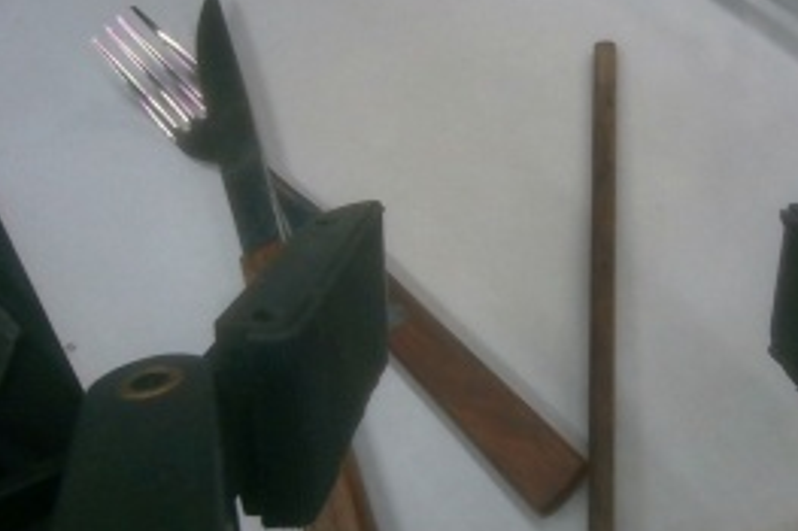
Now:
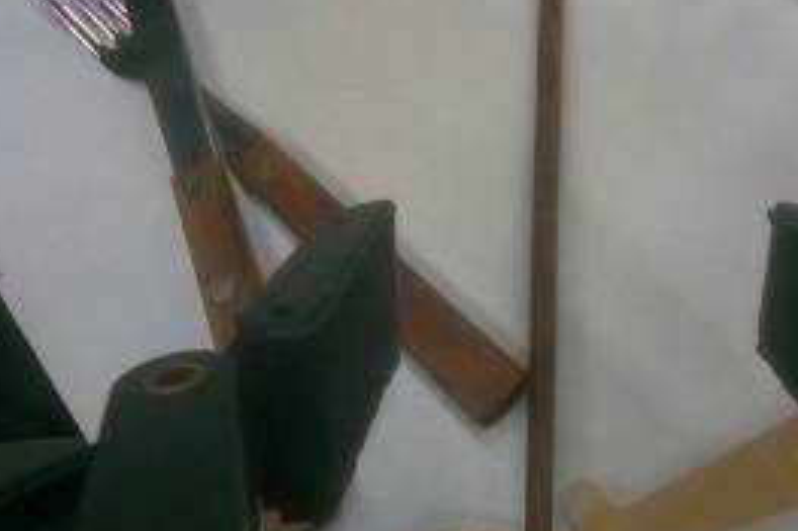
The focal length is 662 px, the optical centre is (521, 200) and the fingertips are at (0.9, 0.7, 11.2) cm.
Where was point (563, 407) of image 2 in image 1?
[623, 497]
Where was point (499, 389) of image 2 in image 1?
[558, 477]
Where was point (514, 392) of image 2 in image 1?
[573, 480]
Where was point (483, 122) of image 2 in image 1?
[540, 208]
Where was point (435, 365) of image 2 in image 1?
[496, 452]
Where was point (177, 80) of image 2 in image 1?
[247, 161]
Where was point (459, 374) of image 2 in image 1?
[520, 462]
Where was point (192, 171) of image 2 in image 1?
[260, 251]
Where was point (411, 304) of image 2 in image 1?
[470, 389]
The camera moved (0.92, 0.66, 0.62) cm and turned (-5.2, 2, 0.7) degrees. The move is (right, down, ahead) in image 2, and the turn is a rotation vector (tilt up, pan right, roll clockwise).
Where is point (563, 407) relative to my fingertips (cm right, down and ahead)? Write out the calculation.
Match in image 1: (623, 497)
Lens distortion: small
With the camera's turn undone = (623, 497) rotated by (5.2, -2, -0.7) degrees = (599, 425)
Shift in x = 599 - 563 = 36 px
Pixels from centre = 599 - 521 = 78 px
Depth = (focal length * move right - pixels from centre * move ahead) / shift = (662 * 0.92 - 78 * 0.62) / 36 = (609.04 - 48.36) / 36 = 560.68 / 36 = 15.6 cm
Right of the camera = (x - centre x) * depth / focal length = (563 - 521) * 15.6 / 662 = 1.0 cm
Down from the camera = (y - centre y) * depth / focal length = (407 - 200) * 15.6 / 662 = 4.9 cm
Offset = (right, down, depth) - fingertips = (1.0, 4.9, 15.6) - (0.9, 0.7, 11.2) = (0.1, 4.2, 4.4) cm
Between the fingers? no
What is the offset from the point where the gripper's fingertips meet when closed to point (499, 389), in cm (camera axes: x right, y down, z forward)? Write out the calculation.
Match in image 1: (558, 477)
Lens distortion: small
With the camera's turn undone = (558, 477) rotated by (5.2, -2, -0.7) degrees = (537, 408)
Shift in x = 537 - 499 = 38 px
Pixels from centre = 537 - 521 = 16 px
Depth = (focal length * move right - pixels from centre * move ahead) / shift = (662 * 0.92 - 16 * 0.62) / 38 = (609.04 - 9.92) / 38 = 599.12 / 38 = 15.8 cm
Right of the camera = (x - centre x) * depth / focal length = (499 - 521) * 15.8 / 662 = -0.5 cm
Down from the camera = (y - centre y) * depth / focal length = (389 - 200) * 15.8 / 662 = 4.5 cm
Offset = (right, down, depth) - fingertips = (-0.5, 4.5, 15.8) - (0.9, 0.7, 11.2) = (-1.4, 3.8, 4.6) cm
Between the fingers? no
